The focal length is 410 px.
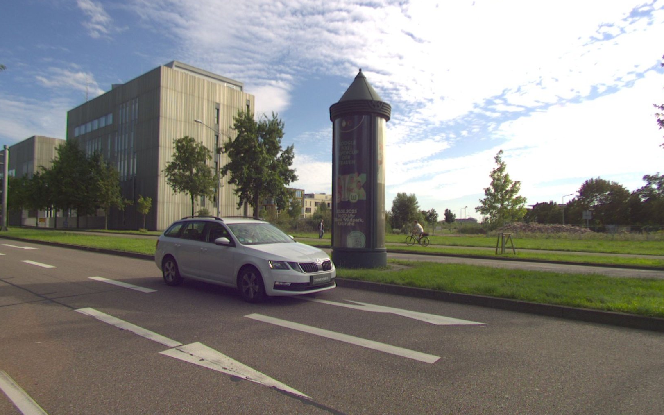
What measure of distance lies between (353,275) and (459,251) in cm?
1766

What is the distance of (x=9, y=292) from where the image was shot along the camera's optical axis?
25.5ft

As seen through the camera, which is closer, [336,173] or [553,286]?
[553,286]

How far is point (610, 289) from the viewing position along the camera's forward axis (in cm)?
758

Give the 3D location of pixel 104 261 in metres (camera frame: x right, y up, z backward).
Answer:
(-7.95, -1.83, -13.84)

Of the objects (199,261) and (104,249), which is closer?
(199,261)

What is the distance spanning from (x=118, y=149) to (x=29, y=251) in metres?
53.8

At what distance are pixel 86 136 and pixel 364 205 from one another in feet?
265

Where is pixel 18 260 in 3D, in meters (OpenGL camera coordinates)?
(-11.35, -1.85, -14.12)

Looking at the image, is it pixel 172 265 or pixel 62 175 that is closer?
pixel 172 265

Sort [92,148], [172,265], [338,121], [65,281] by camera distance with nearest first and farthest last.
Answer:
[172,265] → [65,281] → [338,121] → [92,148]

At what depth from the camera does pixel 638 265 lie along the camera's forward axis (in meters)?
17.3

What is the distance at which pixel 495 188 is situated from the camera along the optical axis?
2180 cm

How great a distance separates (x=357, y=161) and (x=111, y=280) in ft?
22.0

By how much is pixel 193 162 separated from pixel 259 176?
32.1 feet

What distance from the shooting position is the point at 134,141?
62.3 meters

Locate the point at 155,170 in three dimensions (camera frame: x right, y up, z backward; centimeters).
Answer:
(-2574, 521, -5800)

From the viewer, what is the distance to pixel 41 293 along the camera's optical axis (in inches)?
304

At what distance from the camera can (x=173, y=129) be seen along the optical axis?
59560 millimetres

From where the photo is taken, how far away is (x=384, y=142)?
1123 centimetres

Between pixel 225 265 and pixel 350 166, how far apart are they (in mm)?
4743

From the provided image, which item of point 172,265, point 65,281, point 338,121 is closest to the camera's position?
point 172,265

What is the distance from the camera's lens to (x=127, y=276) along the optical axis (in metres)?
10.3
